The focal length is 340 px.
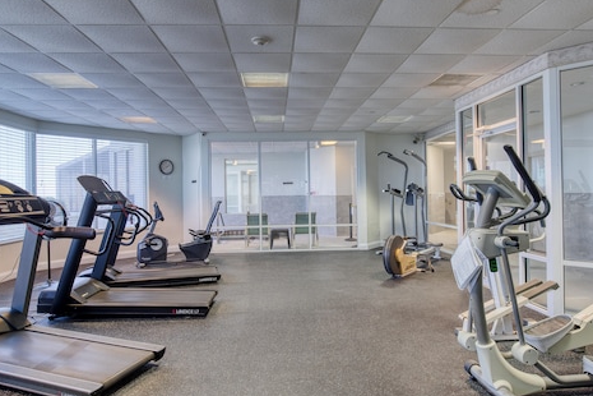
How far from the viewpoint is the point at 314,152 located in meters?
8.31

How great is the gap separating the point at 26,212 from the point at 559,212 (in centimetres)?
505

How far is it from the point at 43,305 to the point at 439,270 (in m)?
5.69

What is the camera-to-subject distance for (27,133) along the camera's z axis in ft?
19.8

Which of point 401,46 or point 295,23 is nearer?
point 295,23

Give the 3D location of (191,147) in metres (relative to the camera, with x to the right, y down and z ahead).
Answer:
(-2.51, -1.21, 8.06)

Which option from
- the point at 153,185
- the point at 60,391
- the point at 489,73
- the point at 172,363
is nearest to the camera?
the point at 60,391

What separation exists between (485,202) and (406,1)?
1.61 m

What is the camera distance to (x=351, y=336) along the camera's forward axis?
3216mm

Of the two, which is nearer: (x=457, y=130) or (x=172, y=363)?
(x=172, y=363)

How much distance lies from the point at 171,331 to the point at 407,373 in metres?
2.24

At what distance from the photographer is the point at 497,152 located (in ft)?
16.3

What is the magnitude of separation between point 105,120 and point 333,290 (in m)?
5.26

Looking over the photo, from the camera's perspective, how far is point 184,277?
5017mm

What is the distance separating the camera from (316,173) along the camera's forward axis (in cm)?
831

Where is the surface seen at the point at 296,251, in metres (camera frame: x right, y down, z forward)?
(0.00, 1.23, 7.96)

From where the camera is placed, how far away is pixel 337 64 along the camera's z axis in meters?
3.84

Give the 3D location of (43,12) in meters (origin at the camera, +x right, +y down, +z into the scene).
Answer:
(-1.99, -1.46, 2.60)

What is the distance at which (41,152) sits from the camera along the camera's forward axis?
625 centimetres

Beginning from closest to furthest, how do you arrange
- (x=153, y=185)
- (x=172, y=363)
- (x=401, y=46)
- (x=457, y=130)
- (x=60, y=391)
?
(x=60, y=391), (x=172, y=363), (x=401, y=46), (x=457, y=130), (x=153, y=185)

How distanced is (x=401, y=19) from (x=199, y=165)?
5.99 metres

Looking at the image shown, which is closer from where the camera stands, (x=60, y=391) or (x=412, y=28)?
(x=60, y=391)

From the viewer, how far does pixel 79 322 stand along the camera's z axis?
11.8 feet
